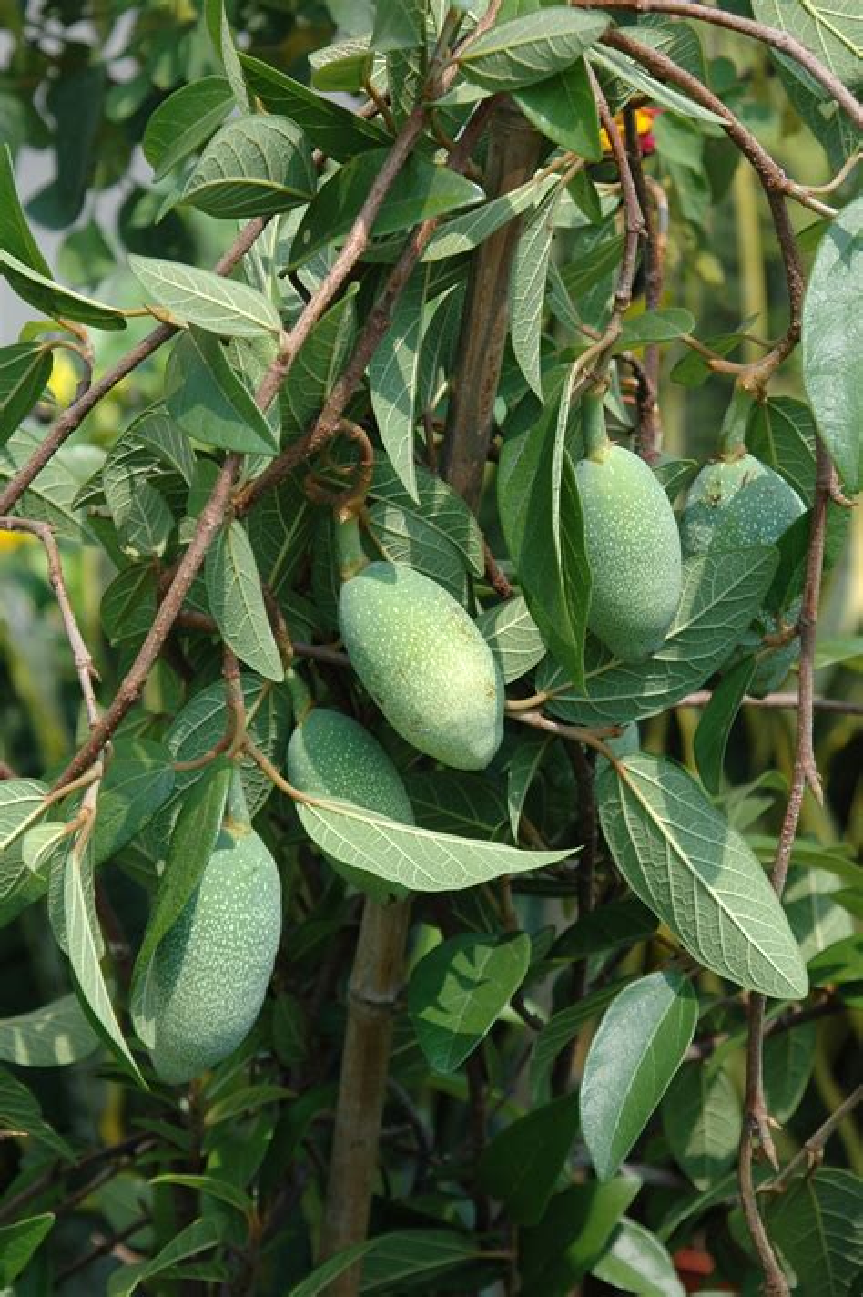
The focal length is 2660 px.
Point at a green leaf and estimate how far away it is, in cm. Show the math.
Location: (556, 549)
Opposite edges: (567, 381), (578, 684)
Size in pixels = √((578 − 567)² + (684 − 381)²) = 303 px
Physical size ≈ 7.4 cm
Distance = focal length × physical size ÷ size in pixels = 2660 × 7.4 ÷ 303 = 65.0 cm
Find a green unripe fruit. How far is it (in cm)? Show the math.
Location: (217, 960)
Opposite edges: (175, 1082), (257, 835)
Size in pixels = √((257 − 175)² + (1082 − 835)²) = 260 px
Physical size ≈ 6.4 cm
Distance = focal length × physical size ÷ size in pixels = 2660 × 6.4 ÷ 260 = 65.5 cm
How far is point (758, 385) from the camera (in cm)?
75.2
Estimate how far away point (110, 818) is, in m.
0.675
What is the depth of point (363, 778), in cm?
69.1
